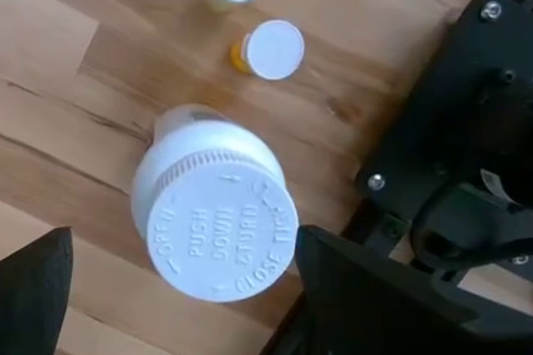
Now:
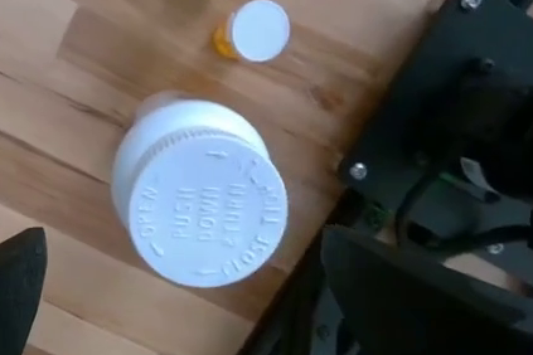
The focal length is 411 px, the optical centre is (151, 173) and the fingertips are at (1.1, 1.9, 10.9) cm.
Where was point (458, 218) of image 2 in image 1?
[479, 229]
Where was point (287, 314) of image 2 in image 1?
[306, 322]
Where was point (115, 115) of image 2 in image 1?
[134, 127]
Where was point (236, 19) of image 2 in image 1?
[251, 39]
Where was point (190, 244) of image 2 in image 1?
[205, 262]
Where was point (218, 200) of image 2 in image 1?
[231, 221]
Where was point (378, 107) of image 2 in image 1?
[397, 117]
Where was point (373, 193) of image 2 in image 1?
[390, 203]
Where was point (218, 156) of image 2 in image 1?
[232, 180]
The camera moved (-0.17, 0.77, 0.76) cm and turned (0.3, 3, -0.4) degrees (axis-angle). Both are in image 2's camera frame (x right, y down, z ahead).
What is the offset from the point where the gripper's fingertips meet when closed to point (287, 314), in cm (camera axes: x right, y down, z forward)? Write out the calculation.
In image 1: (306, 322)
Lens distortion: small
Without the rotation = (306, 322) rotated by (-0.3, -3, 0.4) degrees = (281, 323)
Parallax in y = 323 − 314 = 9 px, too small to triangulate
Estimated depth ≈ 25.5 cm
Right of the camera = (x − centre x) × depth ÷ focal length = (287 − 151) × 25.5 ÷ 411 = 8.4 cm
Down from the camera = (y − centre y) × depth ÷ focal length = (314 − 173) × 25.5 ÷ 411 = 8.7 cm
From the fingertips = (right, down, depth) − fingertips = (8.4, 8.7, 25.5) − (1.1, 1.9, 10.9) = (7.3, 6.8, 14.6) cm
Would the fingertips close on that exact spot? no
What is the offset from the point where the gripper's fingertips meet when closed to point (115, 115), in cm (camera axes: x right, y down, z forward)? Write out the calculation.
In image 1: (134, 127)
Lens distortion: small
Without the rotation = (134, 127) rotated by (-0.3, -3, 0.4) degrees = (113, 129)
Parallax in y = 129 − 115 = 14 px
Pixels from centre = 129 − 173 = -44 px
Depth = (focal length × move down − pixels from centre × move ahead) ÷ parallax = (411 × 0.77 − (-44) × 0.76) ÷ 14 = (316.47 − (-33.44)) ÷ 14 = 349.91 ÷ 14 = 25.0 cm
Right of the camera = (x − centre x) × depth ÷ focal length = (115 − 151) × 25.0 ÷ 411 = -2.2 cm
Down from the camera = (y − centre y) × depth ÷ focal length = (115 − 173) × 25.0 ÷ 411 = -3.5 cm
From the fingertips = (right, down, depth) − fingertips = (-2.2, -3.5, 25.0) − (1.1, 1.9, 10.9) = (-3.3, -5.4, 14.1) cm
Would the fingertips close on that exact spot? no
